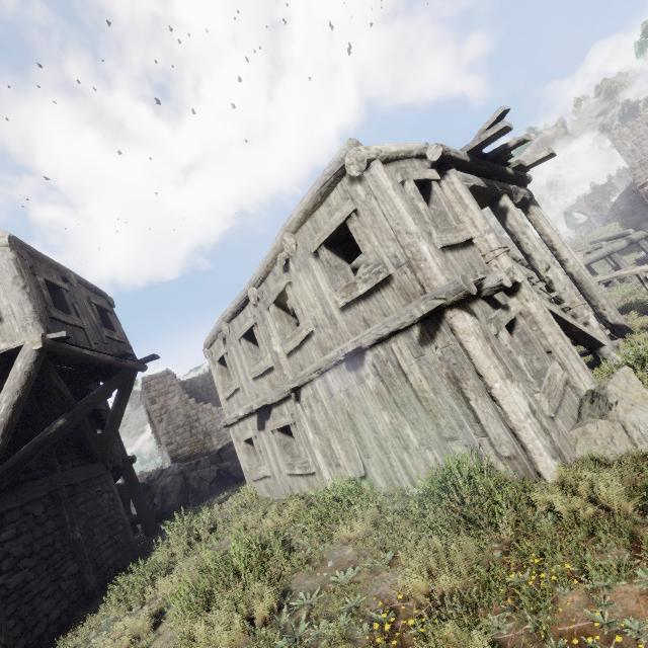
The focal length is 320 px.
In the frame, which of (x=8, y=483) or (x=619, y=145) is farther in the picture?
(x=619, y=145)

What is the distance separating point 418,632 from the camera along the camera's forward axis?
9.01ft

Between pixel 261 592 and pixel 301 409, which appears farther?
pixel 301 409

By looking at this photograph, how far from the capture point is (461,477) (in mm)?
4410

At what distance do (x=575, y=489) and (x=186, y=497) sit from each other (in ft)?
54.8

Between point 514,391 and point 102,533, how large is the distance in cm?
1153

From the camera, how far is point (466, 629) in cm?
252

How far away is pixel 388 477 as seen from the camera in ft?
19.6

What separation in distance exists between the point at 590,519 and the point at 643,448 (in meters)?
1.52

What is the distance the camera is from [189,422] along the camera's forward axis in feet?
72.5

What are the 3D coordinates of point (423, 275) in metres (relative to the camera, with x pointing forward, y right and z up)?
(4.65, 1.43, 0.69)

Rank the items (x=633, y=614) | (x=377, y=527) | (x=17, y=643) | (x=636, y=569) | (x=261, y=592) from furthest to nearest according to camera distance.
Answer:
(x=17, y=643) → (x=377, y=527) → (x=261, y=592) → (x=636, y=569) → (x=633, y=614)

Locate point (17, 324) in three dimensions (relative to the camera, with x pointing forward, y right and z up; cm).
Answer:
(716, -677, -1)

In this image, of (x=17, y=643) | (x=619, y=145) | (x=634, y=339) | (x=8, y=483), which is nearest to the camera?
(x=17, y=643)

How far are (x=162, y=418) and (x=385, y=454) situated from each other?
65.2 ft

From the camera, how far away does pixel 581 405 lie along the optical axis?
5.14 meters

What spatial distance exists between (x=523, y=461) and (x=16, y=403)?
30.7ft

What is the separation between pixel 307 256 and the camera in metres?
6.51

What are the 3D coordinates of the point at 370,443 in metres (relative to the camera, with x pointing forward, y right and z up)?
(6.15, 0.87, -2.28)

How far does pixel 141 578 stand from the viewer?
6836mm

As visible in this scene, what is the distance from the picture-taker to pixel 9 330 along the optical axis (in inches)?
280

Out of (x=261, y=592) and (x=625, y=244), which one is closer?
(x=261, y=592)

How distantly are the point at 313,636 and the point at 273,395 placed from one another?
5.34 meters
